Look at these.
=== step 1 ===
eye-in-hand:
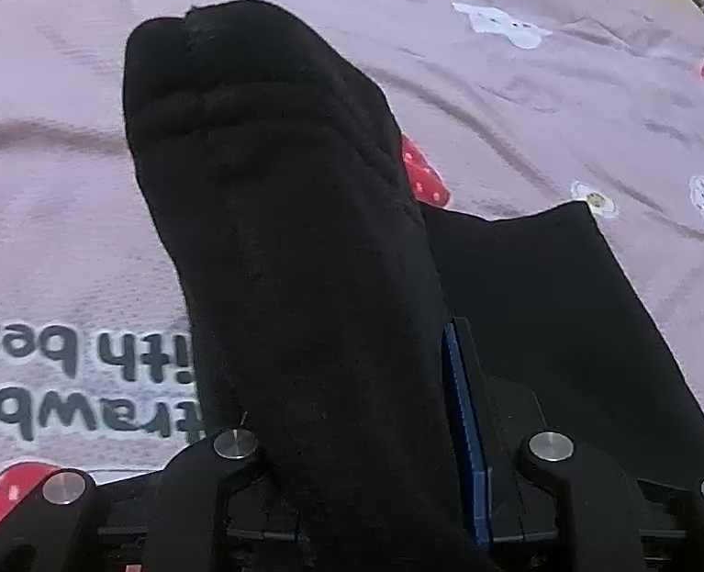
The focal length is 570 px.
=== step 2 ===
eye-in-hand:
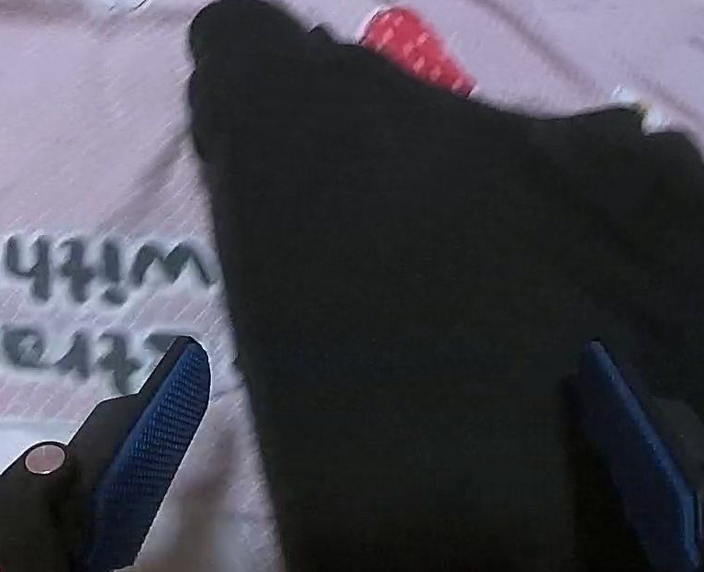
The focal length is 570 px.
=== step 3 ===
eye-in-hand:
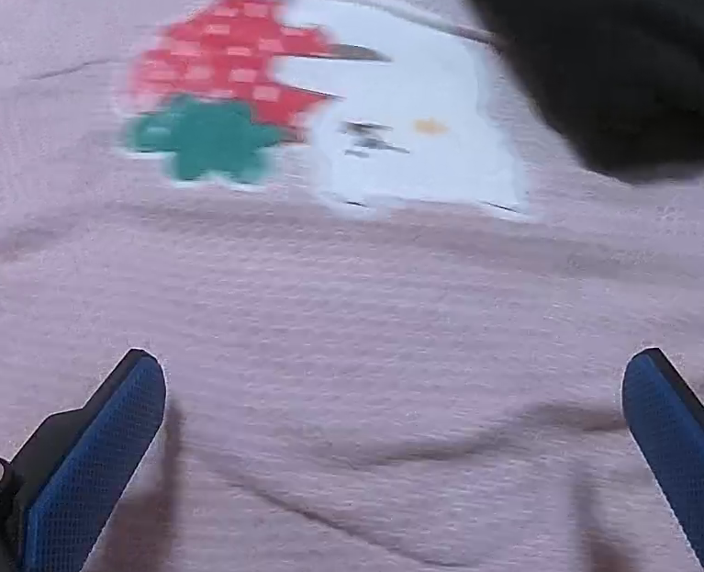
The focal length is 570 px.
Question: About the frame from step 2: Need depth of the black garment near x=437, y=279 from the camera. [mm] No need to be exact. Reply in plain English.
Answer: The depth of the black garment near x=437, y=279 is 160 mm.

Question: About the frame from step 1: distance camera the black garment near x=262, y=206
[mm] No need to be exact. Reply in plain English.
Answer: The black garment near x=262, y=206 is at a depth of 92 mm.

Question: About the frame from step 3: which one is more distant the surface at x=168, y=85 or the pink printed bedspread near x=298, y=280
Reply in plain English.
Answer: Checking the surface at x=168, y=85 against the pink printed bedspread near x=298, y=280, the farther from the camera turns out to be the surface at x=168, y=85.

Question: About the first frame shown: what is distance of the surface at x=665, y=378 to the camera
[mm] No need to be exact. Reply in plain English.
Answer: The picture puts the surface at x=665, y=378 at a depth of 260 mm.

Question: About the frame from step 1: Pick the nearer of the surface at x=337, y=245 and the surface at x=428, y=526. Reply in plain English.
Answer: Comparing the surface at x=337, y=245 with the surface at x=428, y=526, the nearer to the camera is the surface at x=428, y=526.

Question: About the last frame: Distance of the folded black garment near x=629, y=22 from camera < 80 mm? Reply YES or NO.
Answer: NO.

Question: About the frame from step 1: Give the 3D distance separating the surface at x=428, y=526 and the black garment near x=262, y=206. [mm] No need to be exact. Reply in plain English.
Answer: The surface at x=428, y=526 and the black garment near x=262, y=206 are 56 mm apart.

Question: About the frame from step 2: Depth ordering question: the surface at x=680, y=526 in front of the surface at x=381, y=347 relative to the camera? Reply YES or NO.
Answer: YES.

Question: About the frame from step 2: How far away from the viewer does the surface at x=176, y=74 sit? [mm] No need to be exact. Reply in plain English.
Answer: From the lens, the surface at x=176, y=74 is about 207 mm away.

